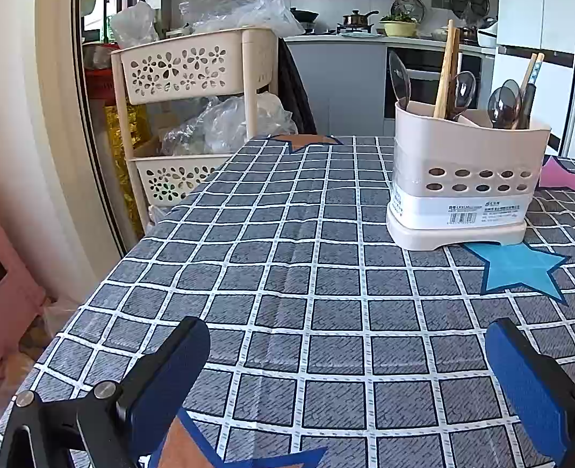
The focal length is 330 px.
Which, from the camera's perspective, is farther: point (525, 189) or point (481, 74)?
point (481, 74)

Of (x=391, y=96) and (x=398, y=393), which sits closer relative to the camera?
(x=398, y=393)

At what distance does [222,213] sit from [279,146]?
0.843ft

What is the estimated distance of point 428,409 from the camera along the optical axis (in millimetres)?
169

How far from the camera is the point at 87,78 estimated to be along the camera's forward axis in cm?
72.1

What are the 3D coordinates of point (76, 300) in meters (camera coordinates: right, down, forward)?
(-0.745, 0.228, 0.970)

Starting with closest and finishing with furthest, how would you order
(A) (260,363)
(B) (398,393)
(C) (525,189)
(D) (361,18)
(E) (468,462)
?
(E) (468,462) < (B) (398,393) < (A) (260,363) < (C) (525,189) < (D) (361,18)

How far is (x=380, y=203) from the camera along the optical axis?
390 mm

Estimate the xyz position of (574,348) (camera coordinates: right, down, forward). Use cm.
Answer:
(21.5, 9.3, 17.3)

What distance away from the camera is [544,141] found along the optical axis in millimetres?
233

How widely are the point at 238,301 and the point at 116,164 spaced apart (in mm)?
848

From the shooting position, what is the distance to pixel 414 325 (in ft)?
0.751

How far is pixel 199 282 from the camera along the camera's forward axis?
29.7 cm

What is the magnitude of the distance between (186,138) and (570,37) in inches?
44.72

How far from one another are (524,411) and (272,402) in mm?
155

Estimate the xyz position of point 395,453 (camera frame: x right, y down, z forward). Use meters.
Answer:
(0.054, 0.124, 0.149)

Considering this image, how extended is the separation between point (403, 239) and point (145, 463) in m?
0.288

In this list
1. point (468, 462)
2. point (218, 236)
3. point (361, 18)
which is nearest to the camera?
point (468, 462)

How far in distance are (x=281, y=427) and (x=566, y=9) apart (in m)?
1.212

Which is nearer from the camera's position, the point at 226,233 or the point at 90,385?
the point at 90,385

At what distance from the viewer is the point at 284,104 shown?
886 millimetres

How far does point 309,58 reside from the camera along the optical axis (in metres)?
1.776

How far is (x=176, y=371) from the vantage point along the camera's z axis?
0.088m
